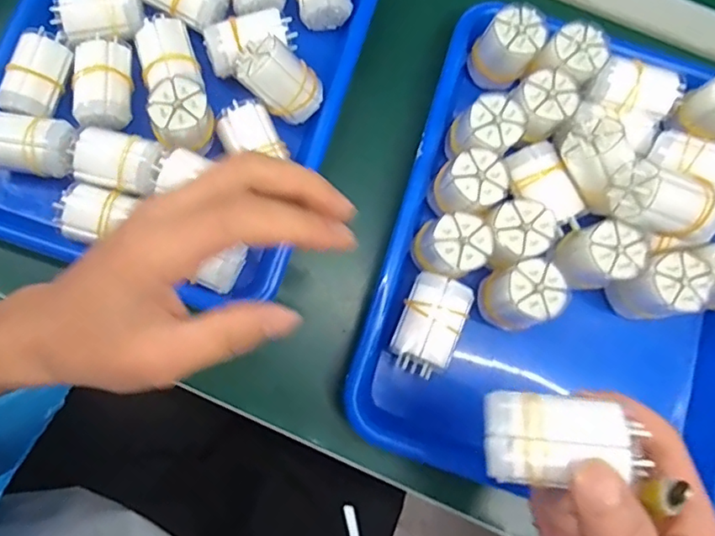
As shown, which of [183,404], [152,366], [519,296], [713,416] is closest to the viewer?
[152,366]

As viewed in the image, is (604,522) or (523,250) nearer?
(604,522)

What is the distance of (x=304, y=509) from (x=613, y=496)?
0.348m

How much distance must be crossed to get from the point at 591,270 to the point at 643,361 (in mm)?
108

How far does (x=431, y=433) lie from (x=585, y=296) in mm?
147

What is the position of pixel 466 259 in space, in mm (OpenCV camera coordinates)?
(66, -7, 365)

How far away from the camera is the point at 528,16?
0.389 m

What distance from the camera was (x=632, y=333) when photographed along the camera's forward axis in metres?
0.446

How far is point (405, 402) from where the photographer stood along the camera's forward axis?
407 millimetres

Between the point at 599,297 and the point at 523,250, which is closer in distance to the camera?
the point at 523,250

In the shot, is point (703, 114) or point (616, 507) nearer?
point (616, 507)

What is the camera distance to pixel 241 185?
22.5 centimetres

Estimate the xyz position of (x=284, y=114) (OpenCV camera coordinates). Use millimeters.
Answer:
(-53, -111, 392)

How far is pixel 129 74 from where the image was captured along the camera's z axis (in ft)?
1.236

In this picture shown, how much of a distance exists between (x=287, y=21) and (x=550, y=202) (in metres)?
0.225

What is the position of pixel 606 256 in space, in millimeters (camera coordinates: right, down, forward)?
(152, -9, 375)

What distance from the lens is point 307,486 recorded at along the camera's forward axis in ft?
1.767

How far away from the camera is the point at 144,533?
450mm

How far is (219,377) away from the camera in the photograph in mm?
412

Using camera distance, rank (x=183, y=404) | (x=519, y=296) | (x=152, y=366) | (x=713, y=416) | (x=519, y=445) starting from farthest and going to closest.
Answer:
(x=183, y=404)
(x=713, y=416)
(x=519, y=296)
(x=519, y=445)
(x=152, y=366)

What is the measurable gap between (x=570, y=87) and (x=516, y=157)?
0.056 m

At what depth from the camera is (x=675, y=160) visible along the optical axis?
396mm

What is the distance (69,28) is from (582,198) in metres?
0.382
